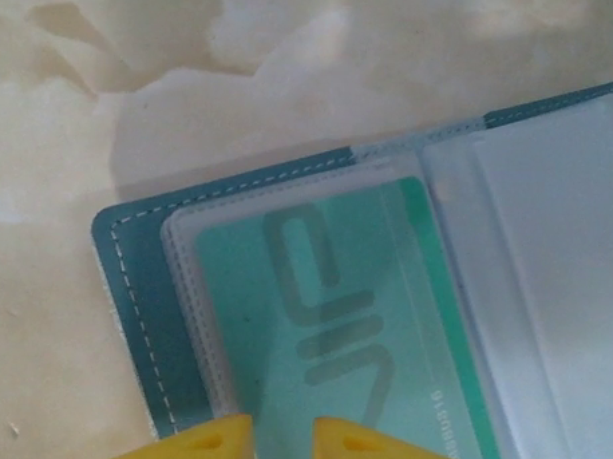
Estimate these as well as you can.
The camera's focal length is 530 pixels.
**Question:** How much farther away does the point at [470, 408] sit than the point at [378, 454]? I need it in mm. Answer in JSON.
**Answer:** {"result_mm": 44}

